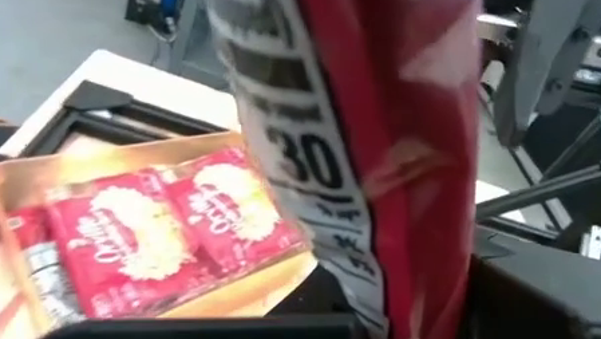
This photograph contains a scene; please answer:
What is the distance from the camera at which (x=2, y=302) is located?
1.187ft

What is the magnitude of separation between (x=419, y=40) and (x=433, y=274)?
0.03 m

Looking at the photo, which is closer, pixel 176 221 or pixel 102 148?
pixel 176 221

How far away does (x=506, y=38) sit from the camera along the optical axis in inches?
8.47

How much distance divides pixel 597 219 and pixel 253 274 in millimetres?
550

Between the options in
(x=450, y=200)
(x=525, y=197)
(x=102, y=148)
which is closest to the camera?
(x=450, y=200)

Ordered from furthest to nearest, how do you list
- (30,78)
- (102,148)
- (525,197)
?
(30,78) → (525,197) → (102,148)

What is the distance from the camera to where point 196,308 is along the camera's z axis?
1.165 ft

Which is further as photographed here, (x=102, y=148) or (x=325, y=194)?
(x=102, y=148)

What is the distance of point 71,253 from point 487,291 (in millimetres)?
349

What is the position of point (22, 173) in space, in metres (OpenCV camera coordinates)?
(-0.226, 0.003, 0.381)

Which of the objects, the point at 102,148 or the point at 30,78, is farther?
the point at 30,78

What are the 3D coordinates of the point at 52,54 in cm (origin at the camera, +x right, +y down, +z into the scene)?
(-95.2, -44.8, 178.0)

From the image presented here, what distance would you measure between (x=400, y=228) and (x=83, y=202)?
379 millimetres

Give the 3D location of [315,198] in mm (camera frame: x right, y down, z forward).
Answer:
(2, 4, 57)

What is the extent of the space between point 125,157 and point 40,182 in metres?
0.07

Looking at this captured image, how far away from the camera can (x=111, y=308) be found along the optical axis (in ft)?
1.06

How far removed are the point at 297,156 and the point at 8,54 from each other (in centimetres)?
198.4

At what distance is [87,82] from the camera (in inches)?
22.94

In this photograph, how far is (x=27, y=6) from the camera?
6.454ft

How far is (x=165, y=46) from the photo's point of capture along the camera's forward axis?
2.13 metres

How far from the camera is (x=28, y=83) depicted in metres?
1.61

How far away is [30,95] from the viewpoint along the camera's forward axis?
1566mm
